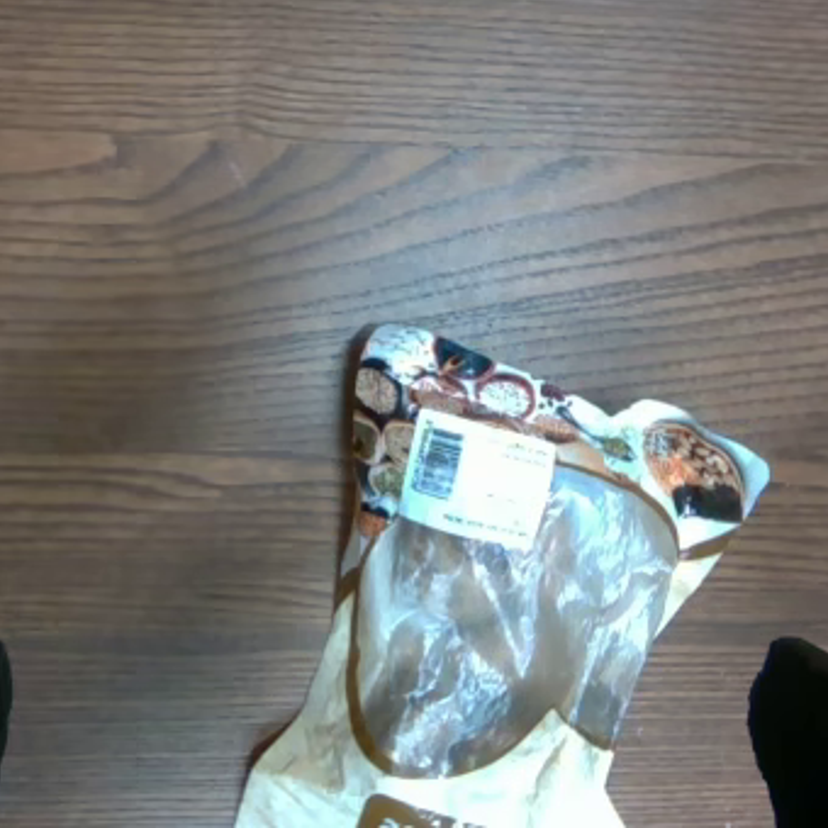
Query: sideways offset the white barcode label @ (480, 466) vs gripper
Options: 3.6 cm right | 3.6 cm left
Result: 3.6 cm right
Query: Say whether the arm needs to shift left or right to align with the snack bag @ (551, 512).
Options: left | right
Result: right
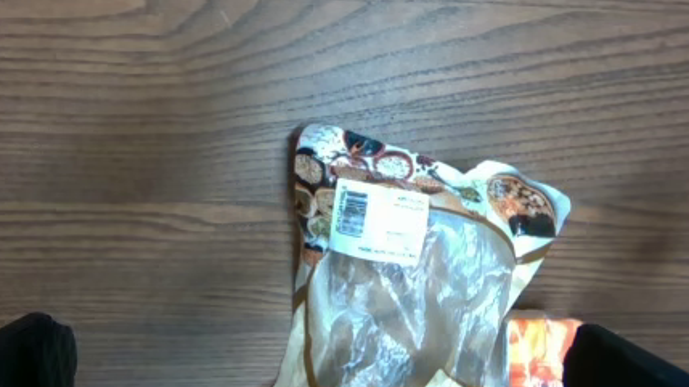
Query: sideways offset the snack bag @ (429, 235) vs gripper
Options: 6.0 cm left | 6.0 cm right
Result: 6.0 cm right
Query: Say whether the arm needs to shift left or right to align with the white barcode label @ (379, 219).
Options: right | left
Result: right
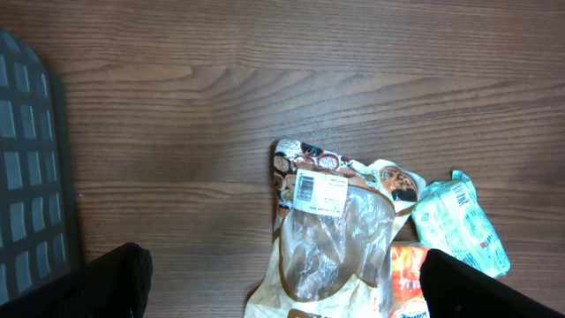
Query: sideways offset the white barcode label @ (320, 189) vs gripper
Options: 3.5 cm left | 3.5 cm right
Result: 3.5 cm right
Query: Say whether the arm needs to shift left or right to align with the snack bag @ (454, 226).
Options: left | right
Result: right
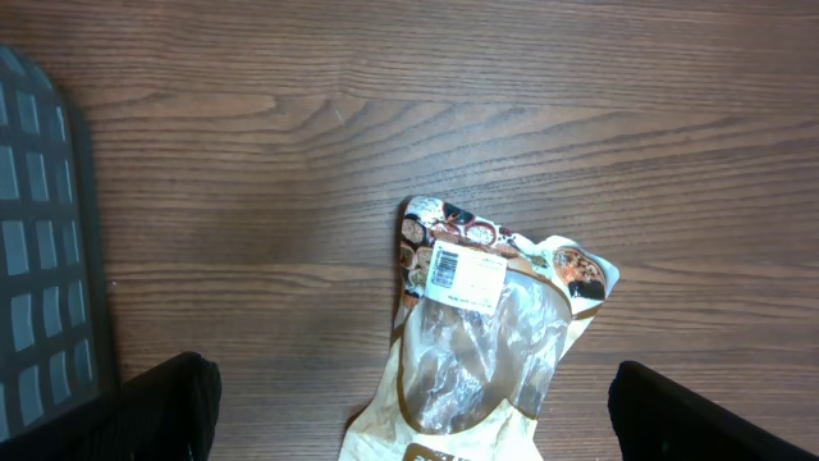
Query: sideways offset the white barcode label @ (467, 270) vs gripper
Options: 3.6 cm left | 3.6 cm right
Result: 3.6 cm right
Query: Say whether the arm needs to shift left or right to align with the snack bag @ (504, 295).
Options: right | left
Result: right
